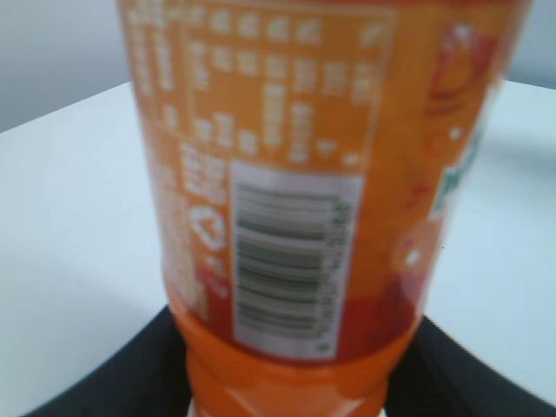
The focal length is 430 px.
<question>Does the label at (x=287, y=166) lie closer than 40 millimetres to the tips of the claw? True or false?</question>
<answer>False</answer>
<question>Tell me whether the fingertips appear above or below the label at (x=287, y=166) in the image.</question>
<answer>Below</answer>
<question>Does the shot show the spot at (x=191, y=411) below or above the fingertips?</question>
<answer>Below</answer>
